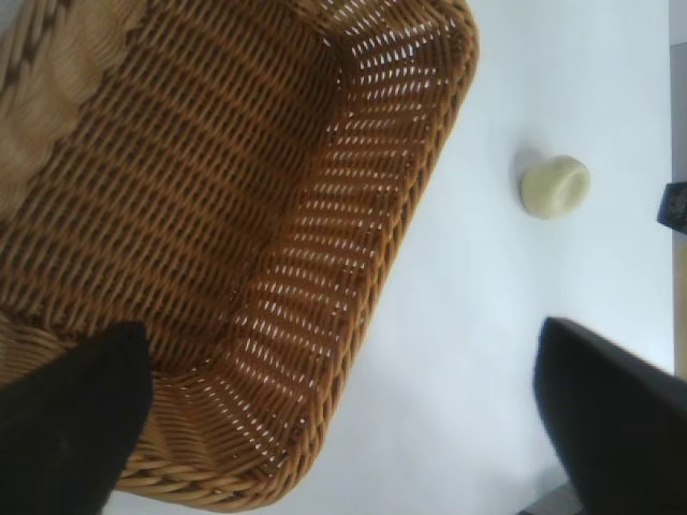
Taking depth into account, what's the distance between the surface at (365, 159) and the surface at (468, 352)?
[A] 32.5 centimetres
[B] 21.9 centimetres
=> B
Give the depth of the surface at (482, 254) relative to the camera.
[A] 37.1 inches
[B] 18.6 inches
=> B
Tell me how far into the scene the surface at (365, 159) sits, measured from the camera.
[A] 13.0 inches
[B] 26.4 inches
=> A
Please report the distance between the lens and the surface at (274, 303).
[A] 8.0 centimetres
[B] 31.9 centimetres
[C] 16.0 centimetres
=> B
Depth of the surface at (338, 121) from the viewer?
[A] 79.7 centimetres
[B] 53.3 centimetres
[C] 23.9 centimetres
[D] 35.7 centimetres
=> D
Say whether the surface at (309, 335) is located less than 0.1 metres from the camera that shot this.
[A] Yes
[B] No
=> B
